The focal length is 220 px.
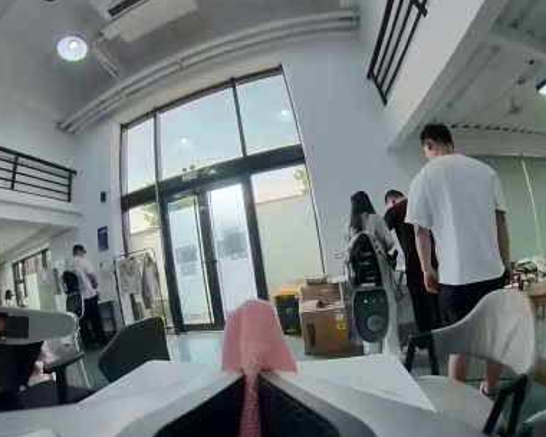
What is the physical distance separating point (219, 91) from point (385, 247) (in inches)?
147.86

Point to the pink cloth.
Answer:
[255,335]

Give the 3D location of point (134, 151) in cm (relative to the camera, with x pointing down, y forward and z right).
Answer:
(-140.2, 381.8, -263.9)

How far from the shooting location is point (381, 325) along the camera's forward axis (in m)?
1.497

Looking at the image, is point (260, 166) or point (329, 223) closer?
point (329, 223)

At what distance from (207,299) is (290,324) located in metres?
1.363

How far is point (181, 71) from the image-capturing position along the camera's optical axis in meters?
3.439

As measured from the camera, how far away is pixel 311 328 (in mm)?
1951

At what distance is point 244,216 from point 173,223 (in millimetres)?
1234

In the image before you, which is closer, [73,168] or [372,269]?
[372,269]

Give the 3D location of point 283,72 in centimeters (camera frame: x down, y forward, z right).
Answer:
(-238.9, 338.3, 19.9)

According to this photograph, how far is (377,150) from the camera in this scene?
112.16 inches

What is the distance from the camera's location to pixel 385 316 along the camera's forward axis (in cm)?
150.4

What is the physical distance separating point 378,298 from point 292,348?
45.41 inches

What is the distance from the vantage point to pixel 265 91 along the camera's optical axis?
11.757 ft

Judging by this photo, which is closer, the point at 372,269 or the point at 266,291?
the point at 372,269

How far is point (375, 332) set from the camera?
4.903 feet

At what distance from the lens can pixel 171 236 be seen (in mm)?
3373
